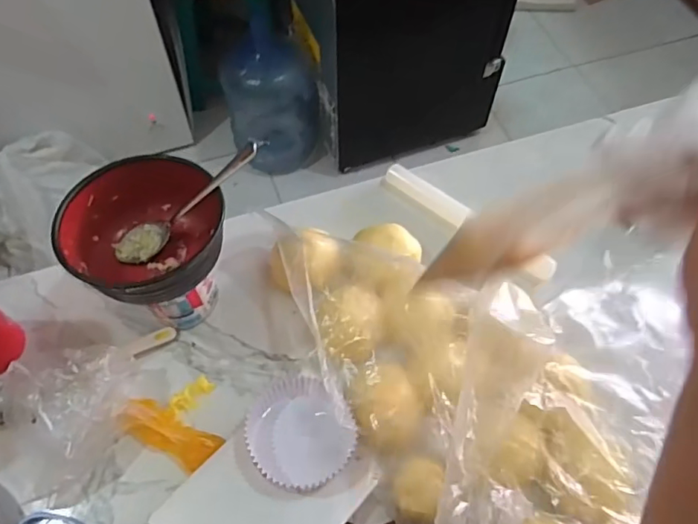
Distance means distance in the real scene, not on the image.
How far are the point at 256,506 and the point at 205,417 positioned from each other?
101 millimetres

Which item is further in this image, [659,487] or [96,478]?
[96,478]

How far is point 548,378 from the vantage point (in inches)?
18.88

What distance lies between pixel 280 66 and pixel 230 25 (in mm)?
632

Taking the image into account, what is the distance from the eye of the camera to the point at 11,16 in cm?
126.1

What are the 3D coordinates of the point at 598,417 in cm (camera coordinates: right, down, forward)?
(22.0, 13.7, 47.5)

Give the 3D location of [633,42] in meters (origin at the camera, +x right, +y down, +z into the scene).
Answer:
(1.081, -0.835, 2.046)

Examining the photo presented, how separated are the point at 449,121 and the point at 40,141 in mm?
1172

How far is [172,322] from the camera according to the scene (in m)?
0.557

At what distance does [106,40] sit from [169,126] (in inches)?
12.89

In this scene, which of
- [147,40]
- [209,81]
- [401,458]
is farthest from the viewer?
[209,81]

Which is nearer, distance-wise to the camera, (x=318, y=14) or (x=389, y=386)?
(x=389, y=386)

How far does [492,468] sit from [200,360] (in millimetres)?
301

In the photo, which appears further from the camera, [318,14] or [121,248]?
[318,14]

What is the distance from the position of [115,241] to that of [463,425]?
363mm

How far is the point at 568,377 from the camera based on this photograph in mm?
486

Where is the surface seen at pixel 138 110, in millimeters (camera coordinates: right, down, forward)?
(-628, -452, 1609)

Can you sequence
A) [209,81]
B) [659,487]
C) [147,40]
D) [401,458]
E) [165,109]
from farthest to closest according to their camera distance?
1. [209,81]
2. [165,109]
3. [147,40]
4. [401,458]
5. [659,487]

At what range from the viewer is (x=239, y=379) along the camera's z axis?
549 mm

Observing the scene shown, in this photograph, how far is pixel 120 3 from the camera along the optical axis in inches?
53.49

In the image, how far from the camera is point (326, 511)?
1.532 ft

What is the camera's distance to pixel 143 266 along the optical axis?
20.24 inches

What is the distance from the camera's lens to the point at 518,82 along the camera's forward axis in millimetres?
2121
